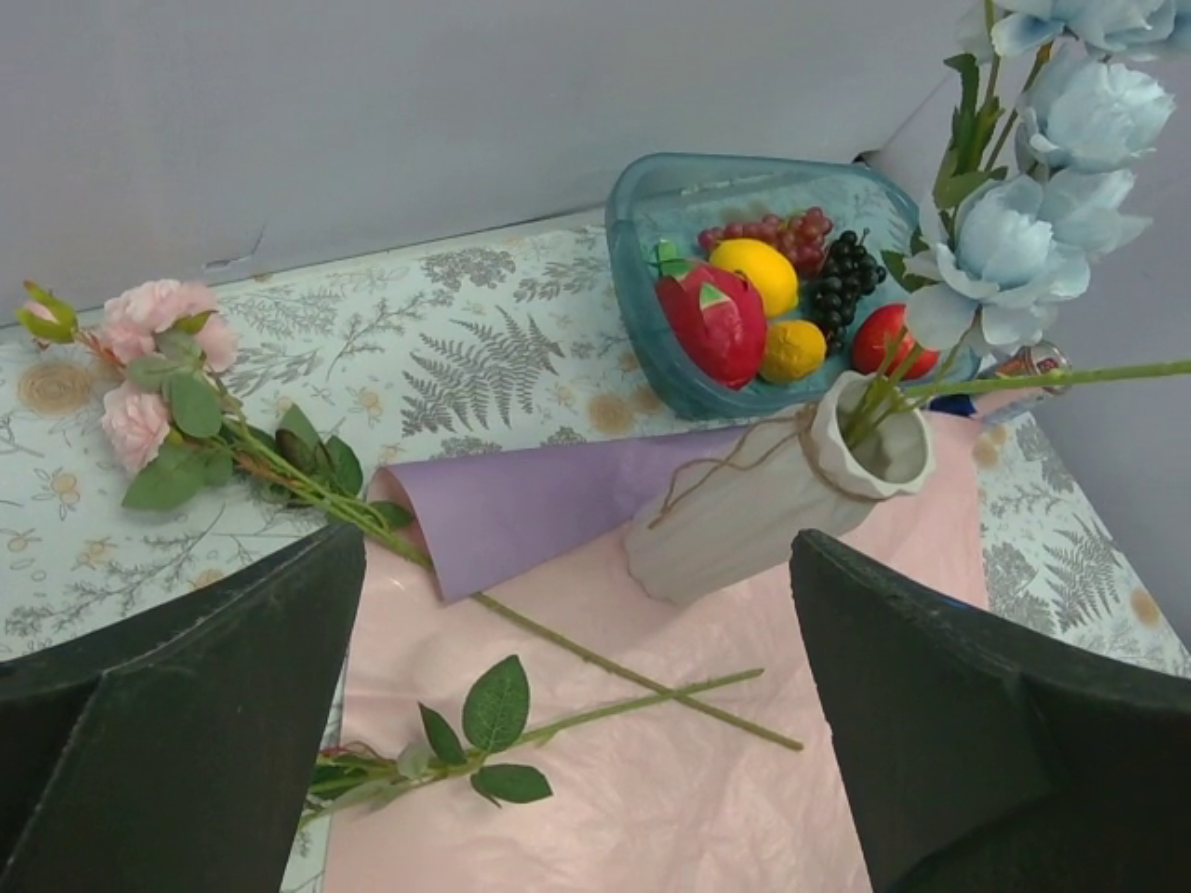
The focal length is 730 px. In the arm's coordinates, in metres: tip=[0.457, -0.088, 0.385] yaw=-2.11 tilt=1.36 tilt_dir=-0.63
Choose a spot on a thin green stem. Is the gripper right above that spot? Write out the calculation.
Thin green stem: pixel (486, 599)
Spot straight below the gripper: (364, 726)
Gap right in the image ≈ 0.069 m
Gap up in the image ≈ 0.085 m
Image right, in the arm's axes = (cos(yaw), sin(yaw)) = (cos(-2.11), sin(-2.11)) = (-0.513, -0.858)
Image up, in the arm's axes = (-sin(yaw), cos(yaw)) = (0.858, -0.513)
Move = gap right × image right + gap up × image up = 0.069 × (-0.513, -0.858) + 0.085 × (0.858, -0.513) = (0.038, -0.103) m
Goal = tip + move = (0.457, -0.088) + (0.038, -0.103) = (0.495, -0.191) m
Distance to move = √(0.038² + (-0.103)²) = 0.110 m
Lined up (within 0.02 m)? 0.110 ≥ 0.02, so no
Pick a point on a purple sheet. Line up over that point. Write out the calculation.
Purple sheet: pixel (497, 512)
Spot straight below the gripper: (364, 726)
Gap right in the image ≈ 0.068 m
Gap up in the image ≈ 0.141 m
Image right, in the arm's axes = (cos(yaw), sin(yaw)) = (cos(-2.11), sin(-2.11)) = (-0.513, -0.858)
Image up, in the arm's axes = (-sin(yaw), cos(yaw)) = (0.858, -0.513)
Move = gap right × image right + gap up × image up = 0.068 × (-0.513, -0.858) + 0.141 × (0.858, -0.513) = (0.086, -0.131) m
Goal = tip + move = (0.457, -0.088) + (0.086, -0.131) = (0.543, -0.219) m
Distance to move = √(0.086² + (-0.131)²) = 0.157 m
Lined up already (within 0.02 m)? 0.157 ≥ 0.02, so no
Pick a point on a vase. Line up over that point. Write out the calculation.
Vase: pixel (730, 512)
Spot straight below the gripper: (364, 726)
Gap right in the image ≈ 0.182 m
Gap up in the image ≈ 0.115 m
Image right, in the arm's axes = (cos(yaw), sin(yaw)) = (cos(-2.11), sin(-2.11)) = (-0.513, -0.858)
Image up, in the arm's axes = (-sin(yaw), cos(yaw)) = (0.858, -0.513)
Move = gap right × image right + gap up × image up = 0.182 × (-0.513, -0.858) + 0.115 × (0.858, -0.513) = (0.005, -0.215) m
Goal = tip + move = (0.457, -0.088) + (0.005, -0.215) = (0.462, -0.303) m
Distance to move = √(0.005² + (-0.215)²) = 0.215 m
Lined up already (within 0.02 m)? 0.215 ≥ 0.02, so no
